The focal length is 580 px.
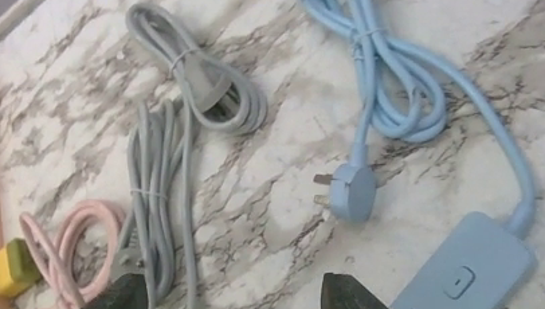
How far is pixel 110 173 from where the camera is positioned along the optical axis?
52.9cm

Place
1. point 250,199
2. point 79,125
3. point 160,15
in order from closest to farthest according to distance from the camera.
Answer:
point 250,199
point 160,15
point 79,125

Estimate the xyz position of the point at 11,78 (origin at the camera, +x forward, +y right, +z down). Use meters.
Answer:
(0.661, -0.295, -0.085)

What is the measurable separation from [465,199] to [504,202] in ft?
0.07

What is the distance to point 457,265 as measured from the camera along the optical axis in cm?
31.9

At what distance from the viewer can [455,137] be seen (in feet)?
1.22

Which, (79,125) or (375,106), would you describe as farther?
(79,125)

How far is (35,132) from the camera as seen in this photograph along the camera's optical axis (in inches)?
23.92

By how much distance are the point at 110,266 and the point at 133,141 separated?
0.352 ft

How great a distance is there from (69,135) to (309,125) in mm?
271

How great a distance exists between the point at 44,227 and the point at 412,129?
377 millimetres

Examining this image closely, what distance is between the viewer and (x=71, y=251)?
51.8cm

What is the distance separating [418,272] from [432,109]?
103 millimetres

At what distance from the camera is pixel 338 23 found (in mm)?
413

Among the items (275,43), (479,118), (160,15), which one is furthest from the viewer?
(160,15)

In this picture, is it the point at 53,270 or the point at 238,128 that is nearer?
the point at 238,128

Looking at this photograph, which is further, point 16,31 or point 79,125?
point 16,31

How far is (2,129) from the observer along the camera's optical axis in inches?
25.37

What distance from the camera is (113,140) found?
539 mm

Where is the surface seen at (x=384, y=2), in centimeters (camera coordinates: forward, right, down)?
(42.8, 8.0, -10.7)

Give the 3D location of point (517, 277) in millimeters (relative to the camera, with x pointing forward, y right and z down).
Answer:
(302, 129, 65)

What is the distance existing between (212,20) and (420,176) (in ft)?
0.79

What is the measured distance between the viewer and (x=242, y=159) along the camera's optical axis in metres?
0.45
